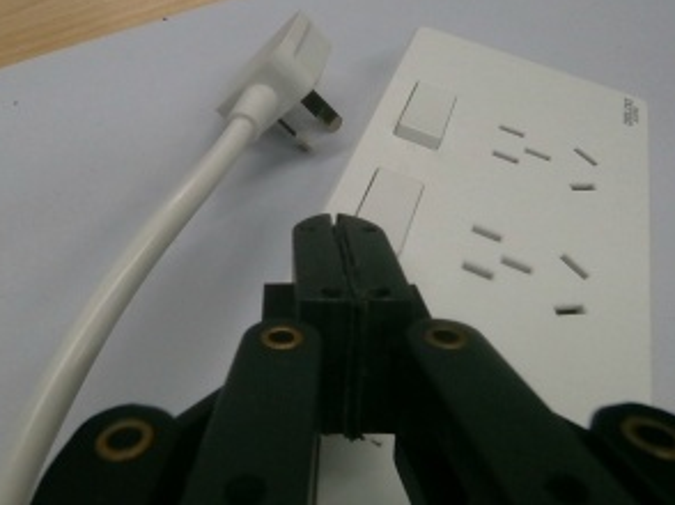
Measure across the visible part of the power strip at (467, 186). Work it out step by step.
True size ~ 8.4 cm
Edges: (365, 133), (647, 281)
Size in pixels = sqrt((647 - 365)**2 + (281 - 133)**2) = 318 px
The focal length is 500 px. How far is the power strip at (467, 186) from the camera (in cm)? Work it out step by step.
Depth = focal length * true size / size in pixels = 500 * 8.4 / 318 = 13.2 cm
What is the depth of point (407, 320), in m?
0.078
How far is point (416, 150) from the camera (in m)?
0.147
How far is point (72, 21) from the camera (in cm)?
24.1
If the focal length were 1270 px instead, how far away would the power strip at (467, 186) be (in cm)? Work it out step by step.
Depth = focal length * true size / size in pixels = 1270 * 8.4 / 318 = 33.5 cm
